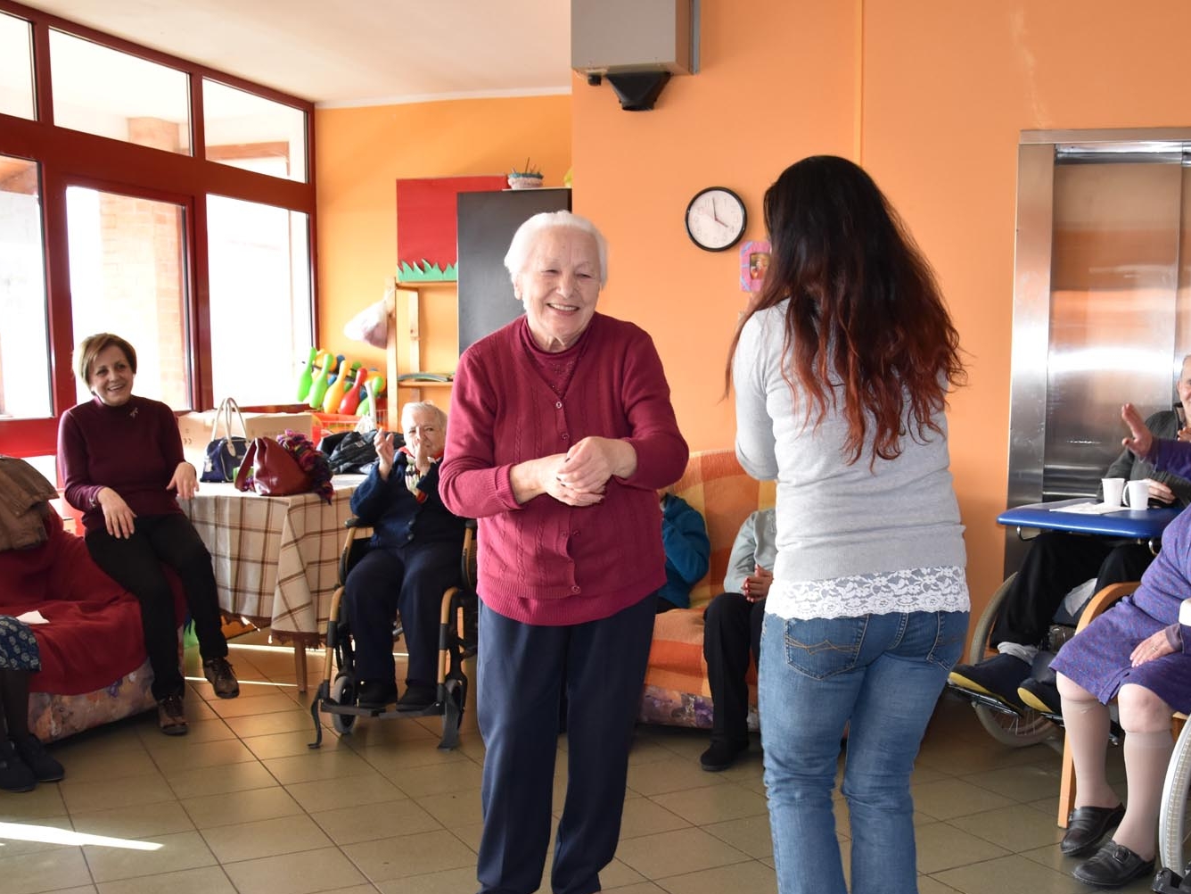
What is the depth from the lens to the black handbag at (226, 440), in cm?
530.5
